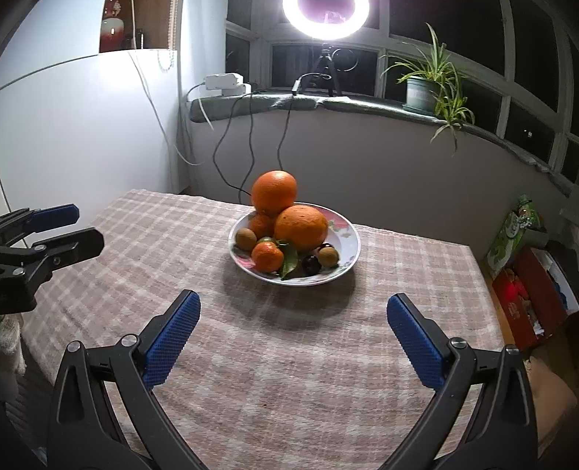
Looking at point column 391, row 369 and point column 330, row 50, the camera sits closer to point column 391, row 369.
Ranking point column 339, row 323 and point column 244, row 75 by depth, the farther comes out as point column 244, row 75.
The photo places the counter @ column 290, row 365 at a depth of 0.195 meters.
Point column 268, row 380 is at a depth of 0.182 meters.
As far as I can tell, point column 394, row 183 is 0.601 meters from the camera.
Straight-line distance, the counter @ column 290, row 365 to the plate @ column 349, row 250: 0.165 meters.
